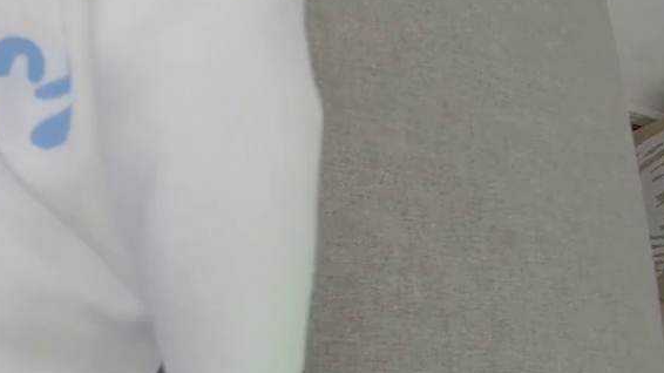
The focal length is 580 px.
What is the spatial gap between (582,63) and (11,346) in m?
0.32

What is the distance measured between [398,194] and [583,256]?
0.11 metres

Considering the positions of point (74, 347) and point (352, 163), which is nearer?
point (74, 347)

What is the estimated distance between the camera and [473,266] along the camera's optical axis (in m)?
0.24

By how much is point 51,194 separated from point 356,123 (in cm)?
15.0

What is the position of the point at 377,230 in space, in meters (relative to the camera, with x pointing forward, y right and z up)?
(0.224, 0.016, -0.017)

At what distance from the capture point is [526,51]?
31.8 centimetres

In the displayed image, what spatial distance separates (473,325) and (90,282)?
0.17 m

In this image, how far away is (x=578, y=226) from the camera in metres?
0.29

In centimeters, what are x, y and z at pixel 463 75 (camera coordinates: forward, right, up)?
(28.3, 5.7, 4.8)

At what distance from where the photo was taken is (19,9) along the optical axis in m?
0.10

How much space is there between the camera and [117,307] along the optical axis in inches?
4.28

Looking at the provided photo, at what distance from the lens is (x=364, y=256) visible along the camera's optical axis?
217 millimetres

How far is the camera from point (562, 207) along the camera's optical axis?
0.950ft

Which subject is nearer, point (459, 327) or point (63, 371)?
point (63, 371)

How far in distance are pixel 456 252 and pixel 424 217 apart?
20 millimetres

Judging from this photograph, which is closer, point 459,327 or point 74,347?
point 74,347

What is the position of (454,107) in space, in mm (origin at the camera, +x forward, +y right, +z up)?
(271, 51, 33)

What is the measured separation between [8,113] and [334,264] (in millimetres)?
130

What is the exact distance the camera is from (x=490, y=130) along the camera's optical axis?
10.97 inches

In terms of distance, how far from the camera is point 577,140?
314 millimetres
